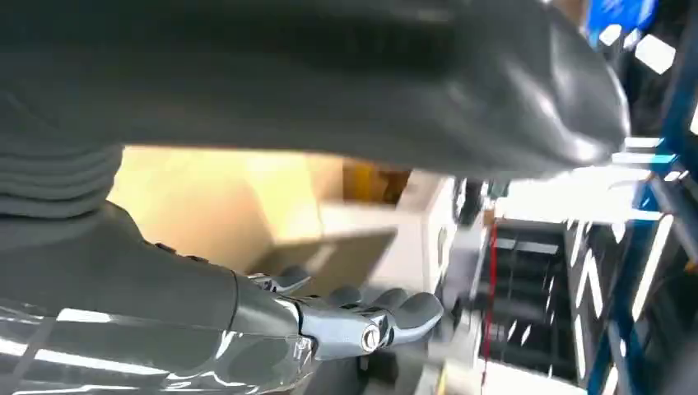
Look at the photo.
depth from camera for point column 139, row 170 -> Its depth is about 0.397 m.
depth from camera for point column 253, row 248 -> Its depth is about 0.611 m.
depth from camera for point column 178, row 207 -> Its depth is about 0.454 m.
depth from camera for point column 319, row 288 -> Its depth is about 0.461 m.
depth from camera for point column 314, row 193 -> Its depth is about 0.779 m.
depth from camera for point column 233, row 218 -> Its depth is about 0.553 m.
